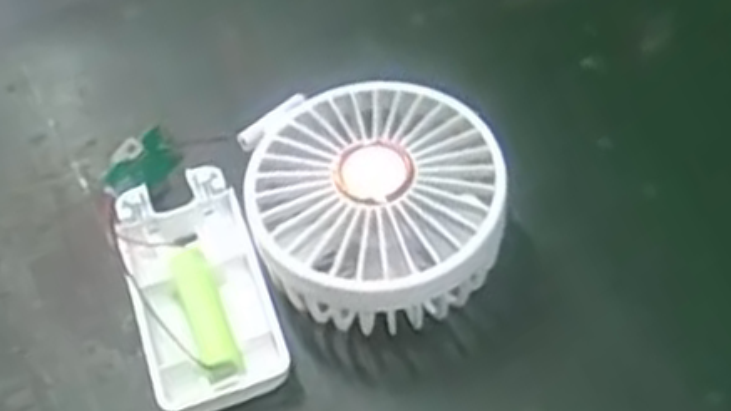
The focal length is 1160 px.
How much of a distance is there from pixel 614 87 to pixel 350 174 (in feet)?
0.430

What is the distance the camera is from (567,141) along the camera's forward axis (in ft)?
1.457

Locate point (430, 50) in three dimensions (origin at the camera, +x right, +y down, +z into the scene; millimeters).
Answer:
(27, -64, 476)

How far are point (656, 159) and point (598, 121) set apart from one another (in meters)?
0.028

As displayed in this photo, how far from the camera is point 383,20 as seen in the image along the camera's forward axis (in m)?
0.488

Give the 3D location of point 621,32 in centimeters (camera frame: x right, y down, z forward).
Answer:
(10.6, -7.1, 47.7)

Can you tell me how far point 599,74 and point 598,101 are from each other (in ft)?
0.049

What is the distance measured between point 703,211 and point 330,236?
0.467ft

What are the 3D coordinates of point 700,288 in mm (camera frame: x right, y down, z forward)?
(116, 29, 403)

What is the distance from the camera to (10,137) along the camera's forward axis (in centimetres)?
46.7

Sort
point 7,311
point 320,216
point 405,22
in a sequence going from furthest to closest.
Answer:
point 405,22 > point 7,311 > point 320,216

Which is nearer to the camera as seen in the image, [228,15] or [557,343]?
[557,343]

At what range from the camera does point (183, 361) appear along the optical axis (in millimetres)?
388

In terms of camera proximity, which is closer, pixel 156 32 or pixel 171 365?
pixel 171 365

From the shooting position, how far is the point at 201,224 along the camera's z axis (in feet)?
1.406

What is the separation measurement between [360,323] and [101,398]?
0.091 metres

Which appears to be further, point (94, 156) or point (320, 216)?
point (94, 156)

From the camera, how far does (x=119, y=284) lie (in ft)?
1.384

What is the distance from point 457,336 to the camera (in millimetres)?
402

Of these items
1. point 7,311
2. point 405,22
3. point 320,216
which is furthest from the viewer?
point 405,22

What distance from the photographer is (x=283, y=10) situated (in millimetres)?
496

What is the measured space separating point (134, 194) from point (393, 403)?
12.6 cm

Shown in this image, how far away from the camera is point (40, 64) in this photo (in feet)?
1.610
